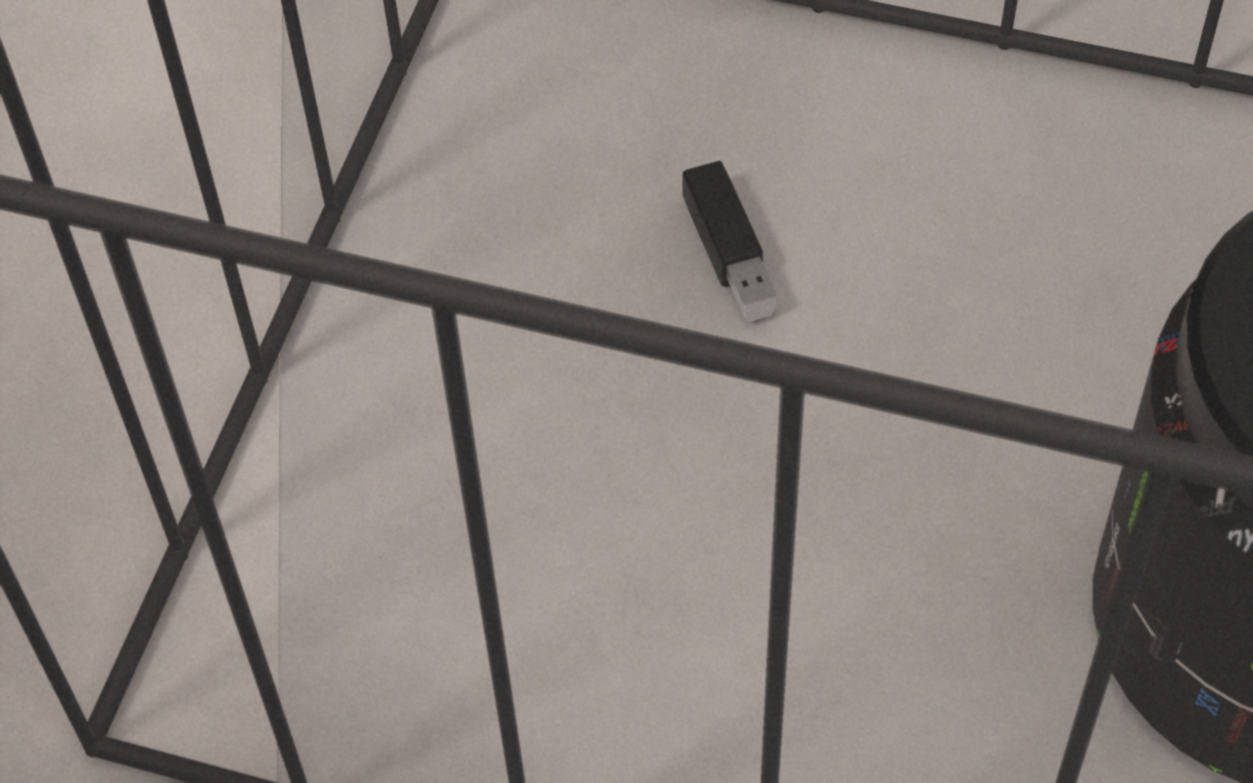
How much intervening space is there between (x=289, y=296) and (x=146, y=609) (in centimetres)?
8.5

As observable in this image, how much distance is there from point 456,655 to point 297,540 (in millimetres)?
46

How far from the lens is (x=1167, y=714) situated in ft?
1.545

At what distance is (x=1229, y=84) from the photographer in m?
0.574

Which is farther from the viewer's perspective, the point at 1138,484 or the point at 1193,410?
the point at 1138,484

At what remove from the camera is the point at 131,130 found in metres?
0.581

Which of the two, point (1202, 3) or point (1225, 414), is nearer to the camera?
point (1225, 414)

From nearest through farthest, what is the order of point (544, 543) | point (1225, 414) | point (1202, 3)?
1. point (1225, 414)
2. point (544, 543)
3. point (1202, 3)

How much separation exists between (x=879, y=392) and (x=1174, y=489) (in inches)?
5.70

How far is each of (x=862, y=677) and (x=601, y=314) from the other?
209 mm

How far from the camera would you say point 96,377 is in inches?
21.29

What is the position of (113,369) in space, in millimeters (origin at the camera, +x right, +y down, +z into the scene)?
(-98, -4, 451)

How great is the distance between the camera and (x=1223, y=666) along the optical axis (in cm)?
44.3

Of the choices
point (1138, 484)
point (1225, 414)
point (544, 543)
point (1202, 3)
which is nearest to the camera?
point (1225, 414)

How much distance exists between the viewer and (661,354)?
302mm

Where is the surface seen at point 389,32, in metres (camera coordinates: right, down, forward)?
(-0.058, -0.087, 0.575)

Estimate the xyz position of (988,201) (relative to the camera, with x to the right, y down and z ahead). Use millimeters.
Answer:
(86, -45, 563)

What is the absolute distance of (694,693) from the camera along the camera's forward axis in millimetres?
493

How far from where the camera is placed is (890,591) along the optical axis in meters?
0.505

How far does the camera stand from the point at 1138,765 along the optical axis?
482 millimetres

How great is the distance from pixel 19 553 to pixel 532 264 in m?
0.134

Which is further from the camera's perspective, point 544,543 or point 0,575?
point 544,543

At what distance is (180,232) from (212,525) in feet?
0.270
